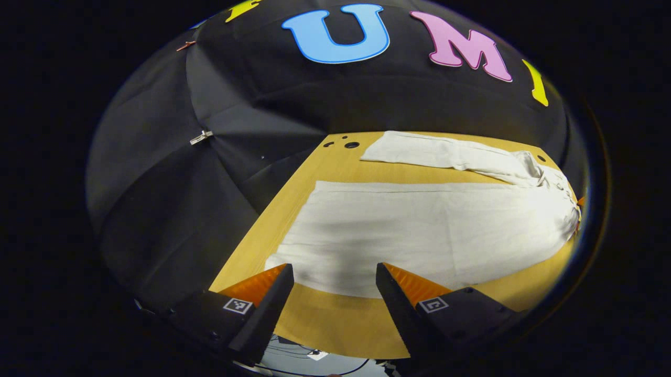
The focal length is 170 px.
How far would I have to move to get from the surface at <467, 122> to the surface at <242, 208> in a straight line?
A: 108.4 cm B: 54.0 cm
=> A: 108.4 cm
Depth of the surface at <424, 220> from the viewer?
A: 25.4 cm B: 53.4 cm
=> A: 25.4 cm
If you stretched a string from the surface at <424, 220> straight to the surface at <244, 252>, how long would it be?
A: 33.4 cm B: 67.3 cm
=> A: 33.4 cm
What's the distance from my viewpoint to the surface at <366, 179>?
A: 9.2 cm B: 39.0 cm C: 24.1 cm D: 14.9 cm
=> B: 39.0 cm
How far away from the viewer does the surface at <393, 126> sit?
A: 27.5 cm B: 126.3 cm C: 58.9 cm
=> C: 58.9 cm
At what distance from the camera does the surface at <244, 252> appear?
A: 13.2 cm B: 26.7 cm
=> B: 26.7 cm
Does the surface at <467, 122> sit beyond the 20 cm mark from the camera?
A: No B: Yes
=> B: Yes
